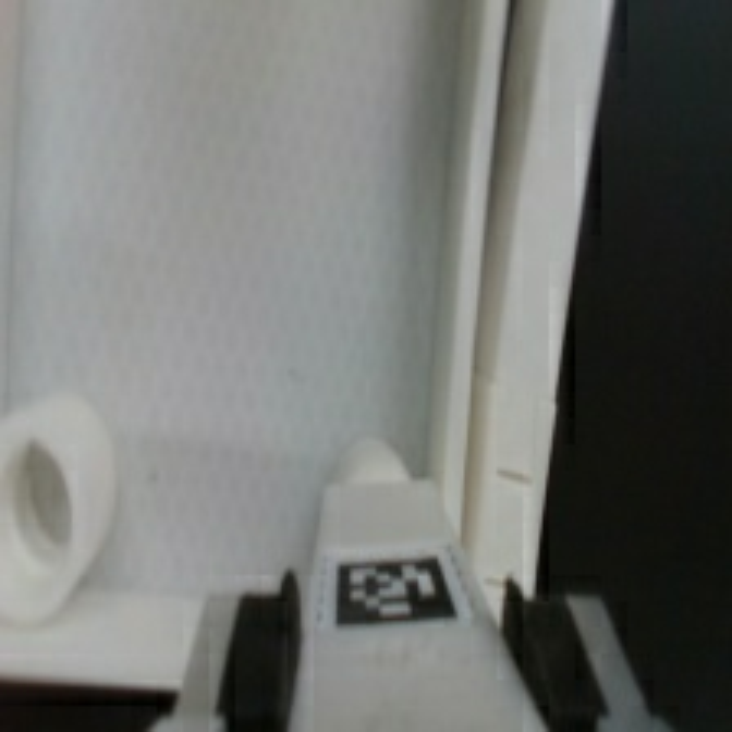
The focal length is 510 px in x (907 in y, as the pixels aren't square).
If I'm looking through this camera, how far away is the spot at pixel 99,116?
about 7 inches
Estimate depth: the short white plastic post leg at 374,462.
about 7 inches
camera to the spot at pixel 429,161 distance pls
about 7 inches
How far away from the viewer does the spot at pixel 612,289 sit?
about 8 inches
